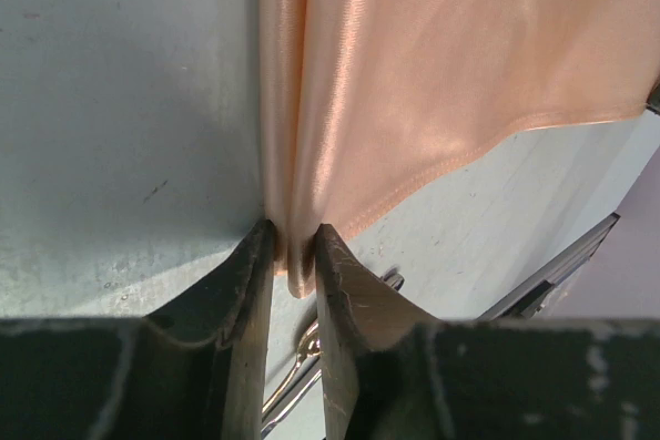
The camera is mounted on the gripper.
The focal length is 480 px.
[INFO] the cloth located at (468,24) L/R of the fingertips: right
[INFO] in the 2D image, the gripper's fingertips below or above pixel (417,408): above
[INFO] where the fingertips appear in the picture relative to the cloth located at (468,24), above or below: below
